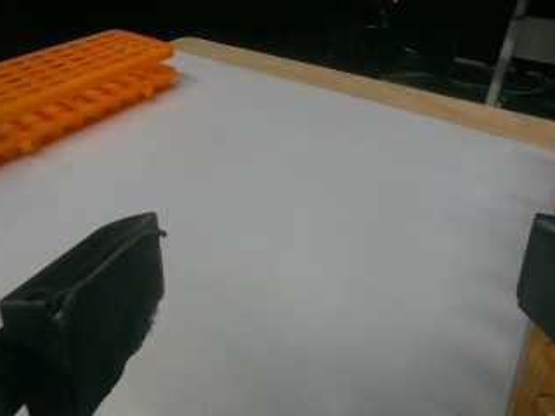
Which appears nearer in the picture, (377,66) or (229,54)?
(229,54)

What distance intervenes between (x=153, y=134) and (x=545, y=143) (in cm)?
39.4

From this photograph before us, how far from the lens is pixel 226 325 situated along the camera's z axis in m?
0.218

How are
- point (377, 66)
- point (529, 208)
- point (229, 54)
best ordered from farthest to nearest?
point (377, 66) > point (229, 54) > point (529, 208)

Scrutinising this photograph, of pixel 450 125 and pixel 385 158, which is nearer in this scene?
pixel 385 158

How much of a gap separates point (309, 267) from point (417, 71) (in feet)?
6.441

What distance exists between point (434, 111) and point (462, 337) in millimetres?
298

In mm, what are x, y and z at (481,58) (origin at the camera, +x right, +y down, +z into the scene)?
(1043, -768, 1854)

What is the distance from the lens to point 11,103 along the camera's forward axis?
0.351 m

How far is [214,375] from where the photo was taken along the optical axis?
0.646ft

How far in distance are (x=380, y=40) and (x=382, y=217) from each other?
1757mm

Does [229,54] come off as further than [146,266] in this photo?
Yes

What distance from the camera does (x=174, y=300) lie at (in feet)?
0.767

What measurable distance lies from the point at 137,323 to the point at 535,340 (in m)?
0.191

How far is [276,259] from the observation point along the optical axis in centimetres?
25.1

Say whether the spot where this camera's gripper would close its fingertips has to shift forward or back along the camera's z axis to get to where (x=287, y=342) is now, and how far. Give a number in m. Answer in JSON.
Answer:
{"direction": "forward", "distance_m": 0.095}

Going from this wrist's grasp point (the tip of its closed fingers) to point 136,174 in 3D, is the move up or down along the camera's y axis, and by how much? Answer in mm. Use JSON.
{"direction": "up", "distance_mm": 36}

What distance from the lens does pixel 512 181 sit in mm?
291

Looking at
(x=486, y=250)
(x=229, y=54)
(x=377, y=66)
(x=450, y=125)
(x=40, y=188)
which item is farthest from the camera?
(x=377, y=66)

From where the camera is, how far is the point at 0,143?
0.351 m

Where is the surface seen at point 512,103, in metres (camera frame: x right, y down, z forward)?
(1.047, -0.468, 1.606)

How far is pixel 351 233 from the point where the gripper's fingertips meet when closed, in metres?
0.156

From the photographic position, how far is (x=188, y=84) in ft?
1.548

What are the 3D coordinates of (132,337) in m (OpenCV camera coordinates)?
(-0.028, 0.025, 0.075)

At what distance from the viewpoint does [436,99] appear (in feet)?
1.450

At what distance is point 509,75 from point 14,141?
206.2 cm

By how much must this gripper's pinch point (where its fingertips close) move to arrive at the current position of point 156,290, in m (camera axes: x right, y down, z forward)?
(-0.042, 0.011, -0.028)
